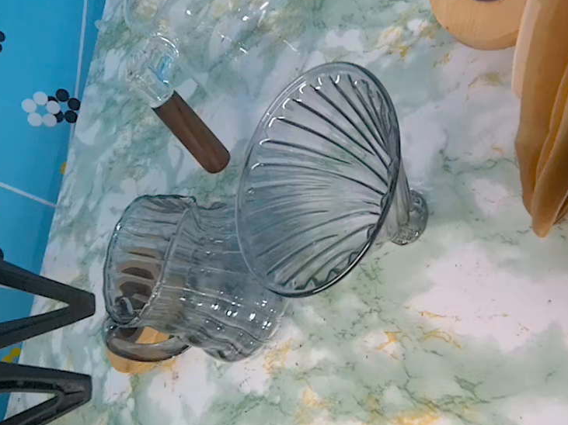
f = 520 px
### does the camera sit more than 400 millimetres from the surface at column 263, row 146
no

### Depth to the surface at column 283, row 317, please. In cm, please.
37.2 centimetres

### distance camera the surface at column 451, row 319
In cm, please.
26.8 centimetres

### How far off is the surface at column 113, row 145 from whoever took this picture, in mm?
666 millimetres

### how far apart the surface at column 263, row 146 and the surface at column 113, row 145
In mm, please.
413 millimetres

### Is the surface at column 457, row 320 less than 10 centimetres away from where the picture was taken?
no

